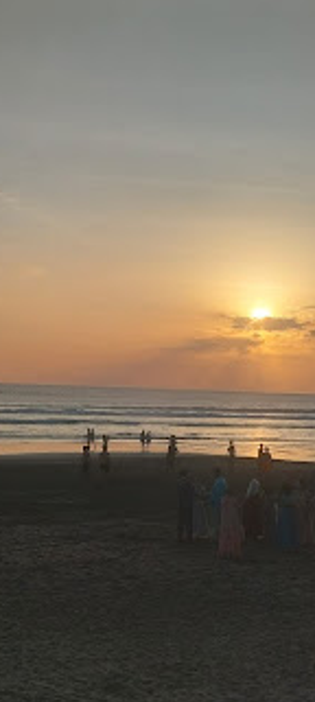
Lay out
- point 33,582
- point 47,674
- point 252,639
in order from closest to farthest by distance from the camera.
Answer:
point 47,674 < point 252,639 < point 33,582

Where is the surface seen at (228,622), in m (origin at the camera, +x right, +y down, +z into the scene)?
(1.29, 4.97, 18.21)

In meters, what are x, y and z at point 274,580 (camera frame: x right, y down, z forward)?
(2.62, 5.18, 22.40)

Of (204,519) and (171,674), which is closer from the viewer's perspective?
(171,674)

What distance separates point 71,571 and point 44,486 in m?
19.4

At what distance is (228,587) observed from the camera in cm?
2150

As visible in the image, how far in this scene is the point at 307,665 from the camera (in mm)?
15366

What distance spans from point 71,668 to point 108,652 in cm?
114

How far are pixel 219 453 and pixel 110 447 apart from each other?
27.4 ft

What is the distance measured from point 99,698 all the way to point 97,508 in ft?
71.2

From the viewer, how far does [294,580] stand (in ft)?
73.6

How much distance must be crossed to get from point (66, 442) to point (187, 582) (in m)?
57.5

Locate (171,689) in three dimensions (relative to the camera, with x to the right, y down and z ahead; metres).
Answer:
(0.19, 4.70, 13.77)

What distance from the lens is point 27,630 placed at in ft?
56.0

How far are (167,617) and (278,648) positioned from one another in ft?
8.85

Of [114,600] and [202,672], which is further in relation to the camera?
[114,600]

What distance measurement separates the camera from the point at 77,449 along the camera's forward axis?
71.0m

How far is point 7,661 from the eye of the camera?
49.0 feet

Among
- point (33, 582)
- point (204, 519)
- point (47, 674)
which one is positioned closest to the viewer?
point (47, 674)

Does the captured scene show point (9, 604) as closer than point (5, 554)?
Yes

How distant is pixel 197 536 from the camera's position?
93.0 ft

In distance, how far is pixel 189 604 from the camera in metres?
19.6

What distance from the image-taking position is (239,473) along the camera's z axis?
171 feet
